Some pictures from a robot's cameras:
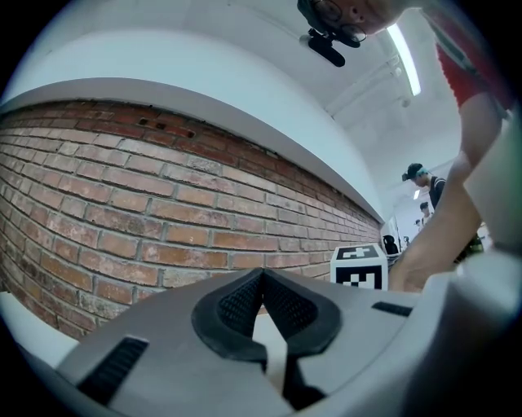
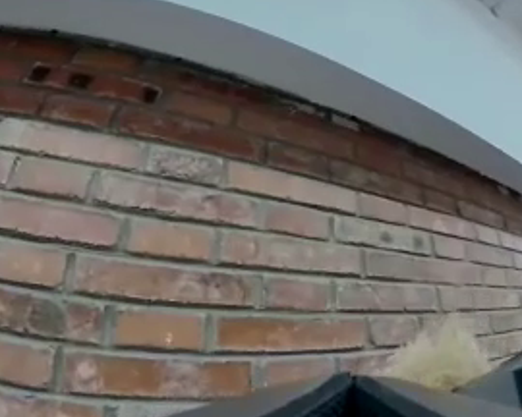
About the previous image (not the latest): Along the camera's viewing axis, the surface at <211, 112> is 35.9 centimetres out.
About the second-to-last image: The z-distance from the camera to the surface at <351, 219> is 98.3 centimetres.
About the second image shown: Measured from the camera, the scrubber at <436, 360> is 11.6 centimetres away.
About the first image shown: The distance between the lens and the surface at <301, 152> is 54.6 centimetres.
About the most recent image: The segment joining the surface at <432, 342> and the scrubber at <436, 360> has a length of 1.0 centimetres.
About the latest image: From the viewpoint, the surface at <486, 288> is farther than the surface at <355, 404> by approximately 46.3 centimetres.
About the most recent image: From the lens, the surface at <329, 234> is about 48.4 centimetres away.
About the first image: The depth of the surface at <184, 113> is 35.0 centimetres.
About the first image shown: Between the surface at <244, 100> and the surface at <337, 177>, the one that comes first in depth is the surface at <244, 100>.
